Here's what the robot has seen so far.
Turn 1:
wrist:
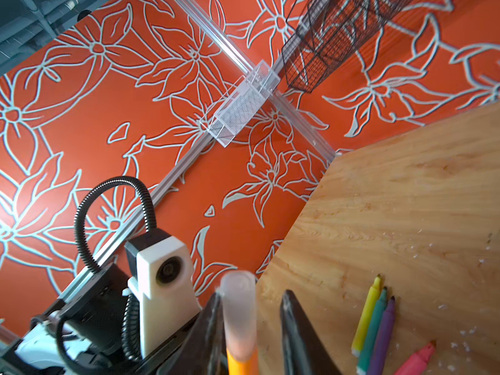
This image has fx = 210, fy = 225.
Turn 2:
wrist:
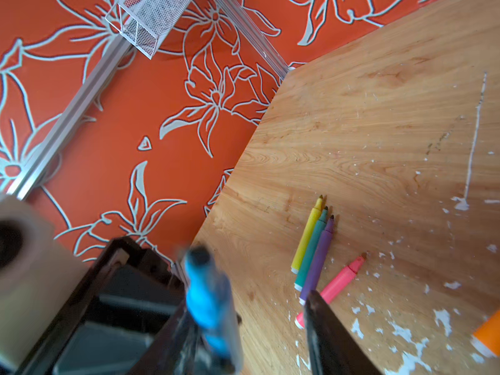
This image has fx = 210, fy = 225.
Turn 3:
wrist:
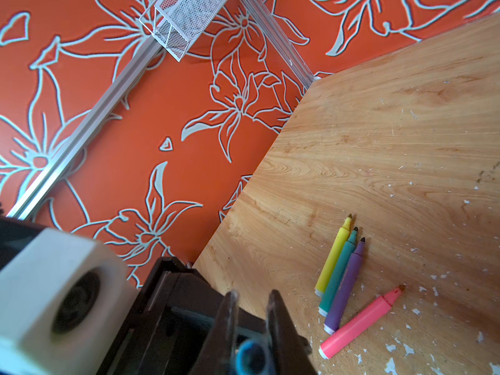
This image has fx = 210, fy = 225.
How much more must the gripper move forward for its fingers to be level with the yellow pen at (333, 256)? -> Something like 0.16 m.
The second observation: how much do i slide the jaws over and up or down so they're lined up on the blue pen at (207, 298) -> Translate 0.01 m to the left and 0.03 m up.
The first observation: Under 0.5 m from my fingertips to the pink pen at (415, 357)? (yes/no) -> Yes.
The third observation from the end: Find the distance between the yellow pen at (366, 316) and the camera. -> Around 0.33 m.
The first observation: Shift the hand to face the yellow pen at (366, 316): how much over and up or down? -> 0.18 m to the right and 0.23 m down in the end effector's frame.
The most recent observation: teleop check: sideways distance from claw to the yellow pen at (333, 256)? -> It's 0.12 m to the right.
